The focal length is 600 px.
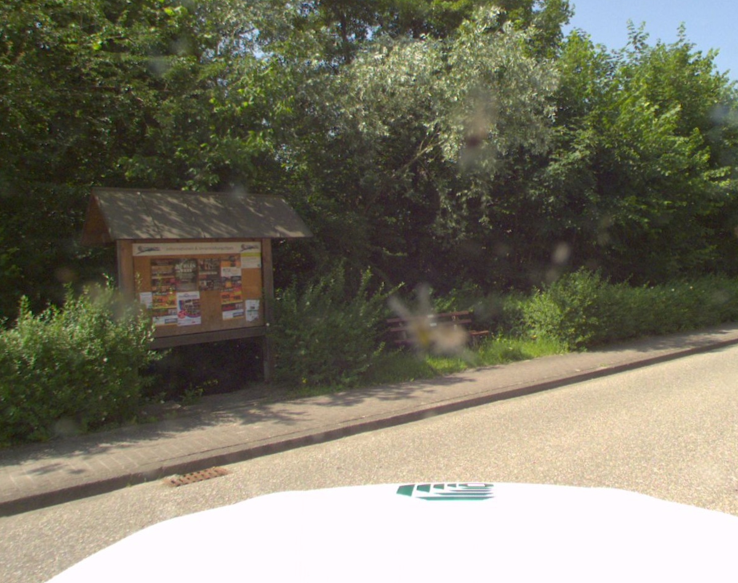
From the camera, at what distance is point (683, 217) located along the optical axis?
15.5 metres

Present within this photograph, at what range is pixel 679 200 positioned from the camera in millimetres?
14985

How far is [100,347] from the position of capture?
6382 millimetres

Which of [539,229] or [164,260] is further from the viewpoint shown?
[539,229]

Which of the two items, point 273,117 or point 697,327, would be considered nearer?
point 273,117

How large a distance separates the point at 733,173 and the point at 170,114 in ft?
54.1

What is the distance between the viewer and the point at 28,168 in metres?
8.26

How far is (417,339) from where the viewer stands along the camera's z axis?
11.8 metres

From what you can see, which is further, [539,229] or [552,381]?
[539,229]

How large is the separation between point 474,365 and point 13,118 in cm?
712

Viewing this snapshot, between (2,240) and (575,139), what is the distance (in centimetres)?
1107

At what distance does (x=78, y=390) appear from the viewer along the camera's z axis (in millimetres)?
6253

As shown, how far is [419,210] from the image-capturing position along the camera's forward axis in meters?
14.7

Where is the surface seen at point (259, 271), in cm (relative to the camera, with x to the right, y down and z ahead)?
(-149, -30, 872)

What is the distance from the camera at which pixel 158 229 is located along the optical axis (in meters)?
7.29

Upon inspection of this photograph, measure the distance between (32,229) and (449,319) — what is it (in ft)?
23.4

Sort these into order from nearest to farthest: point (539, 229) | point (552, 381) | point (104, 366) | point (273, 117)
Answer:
point (104, 366), point (552, 381), point (273, 117), point (539, 229)

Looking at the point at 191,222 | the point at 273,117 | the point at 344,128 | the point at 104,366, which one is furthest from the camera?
the point at 344,128

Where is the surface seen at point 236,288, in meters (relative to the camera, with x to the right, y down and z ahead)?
(-1.77, -0.06, 8.53)

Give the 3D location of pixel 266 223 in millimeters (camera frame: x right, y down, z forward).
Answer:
(-1322, -912, 8217)

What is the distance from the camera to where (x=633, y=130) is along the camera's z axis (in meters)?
13.2

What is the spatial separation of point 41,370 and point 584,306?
869 cm

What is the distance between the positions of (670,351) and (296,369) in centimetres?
723
